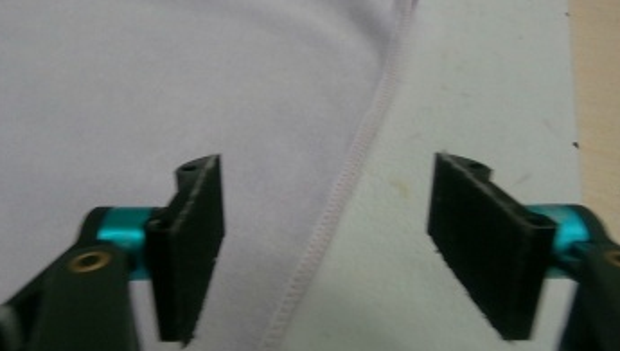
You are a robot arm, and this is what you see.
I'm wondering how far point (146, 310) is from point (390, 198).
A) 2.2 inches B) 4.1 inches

B

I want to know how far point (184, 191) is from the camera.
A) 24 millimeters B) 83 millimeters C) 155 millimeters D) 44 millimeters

B

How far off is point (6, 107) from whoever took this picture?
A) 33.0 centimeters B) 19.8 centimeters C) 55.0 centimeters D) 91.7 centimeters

B

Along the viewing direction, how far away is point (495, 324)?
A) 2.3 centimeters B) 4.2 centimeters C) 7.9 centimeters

C

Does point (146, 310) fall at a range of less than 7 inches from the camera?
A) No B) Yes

B

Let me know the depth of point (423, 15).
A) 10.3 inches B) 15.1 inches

A

